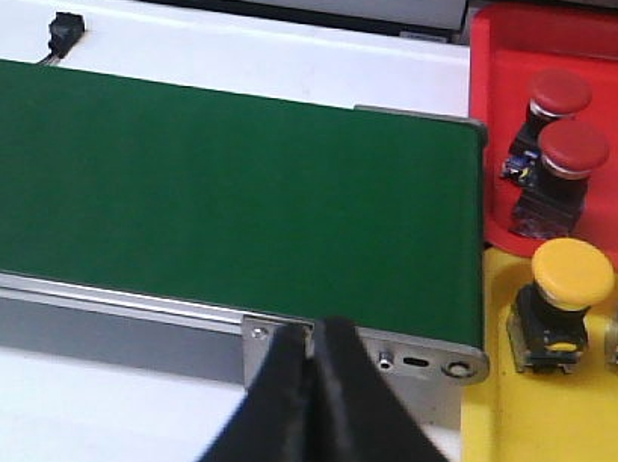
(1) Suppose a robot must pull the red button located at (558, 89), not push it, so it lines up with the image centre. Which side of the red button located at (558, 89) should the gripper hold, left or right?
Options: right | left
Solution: left
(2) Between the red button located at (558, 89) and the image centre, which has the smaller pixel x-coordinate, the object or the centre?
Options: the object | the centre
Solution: the centre
